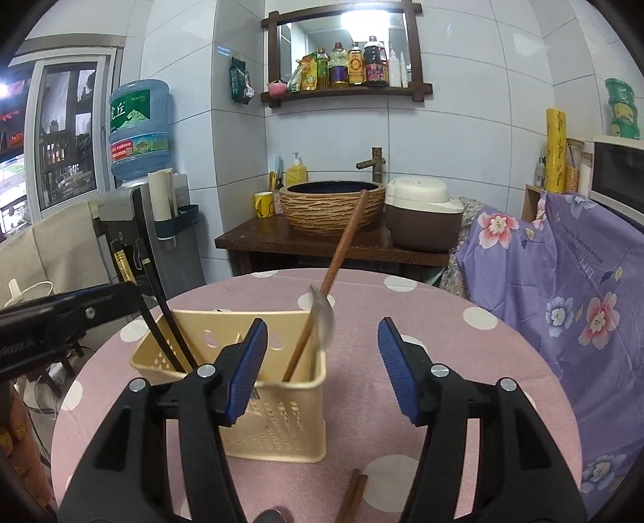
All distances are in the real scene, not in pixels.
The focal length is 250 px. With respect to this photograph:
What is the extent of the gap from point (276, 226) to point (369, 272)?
0.488 metres

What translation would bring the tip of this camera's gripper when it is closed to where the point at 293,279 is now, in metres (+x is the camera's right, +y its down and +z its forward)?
(-0.066, 0.008, 0.417)

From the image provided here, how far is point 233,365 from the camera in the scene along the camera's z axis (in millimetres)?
82

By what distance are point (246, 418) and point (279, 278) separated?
0.417 m

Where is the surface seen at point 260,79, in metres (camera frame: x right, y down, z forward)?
(-0.305, -0.883, 0.945)

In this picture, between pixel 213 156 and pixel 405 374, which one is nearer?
pixel 405 374

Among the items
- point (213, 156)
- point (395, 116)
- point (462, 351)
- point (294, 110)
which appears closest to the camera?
point (462, 351)

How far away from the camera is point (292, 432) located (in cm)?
15.7

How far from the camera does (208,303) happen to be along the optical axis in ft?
1.540

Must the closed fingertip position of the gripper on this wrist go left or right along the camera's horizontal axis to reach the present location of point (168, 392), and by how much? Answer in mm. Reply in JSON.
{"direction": "left", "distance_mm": 58}

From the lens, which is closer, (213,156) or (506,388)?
(506,388)

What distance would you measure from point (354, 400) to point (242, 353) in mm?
231

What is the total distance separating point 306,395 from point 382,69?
1.066 metres

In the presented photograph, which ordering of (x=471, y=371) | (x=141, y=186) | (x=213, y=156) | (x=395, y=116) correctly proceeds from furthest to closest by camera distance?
(x=395, y=116)
(x=213, y=156)
(x=141, y=186)
(x=471, y=371)

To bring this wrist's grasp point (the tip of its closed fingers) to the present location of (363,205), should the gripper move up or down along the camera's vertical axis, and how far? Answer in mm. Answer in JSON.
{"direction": "up", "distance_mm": 74}

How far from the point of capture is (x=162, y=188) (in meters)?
0.653

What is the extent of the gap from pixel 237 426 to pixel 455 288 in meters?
0.674

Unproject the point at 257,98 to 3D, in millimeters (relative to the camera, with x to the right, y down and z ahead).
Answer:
(-309, -764, 963)

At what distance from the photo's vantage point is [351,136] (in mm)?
1006

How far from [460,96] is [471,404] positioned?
1.188m

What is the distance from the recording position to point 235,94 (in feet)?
2.525

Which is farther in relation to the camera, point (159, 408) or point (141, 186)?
point (141, 186)

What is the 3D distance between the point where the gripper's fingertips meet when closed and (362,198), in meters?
0.090

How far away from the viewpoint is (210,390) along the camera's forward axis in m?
0.069

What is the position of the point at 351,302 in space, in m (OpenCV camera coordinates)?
(0.053, 0.081, 0.459)

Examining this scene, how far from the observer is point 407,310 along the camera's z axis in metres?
0.424

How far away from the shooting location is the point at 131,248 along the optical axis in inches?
29.06
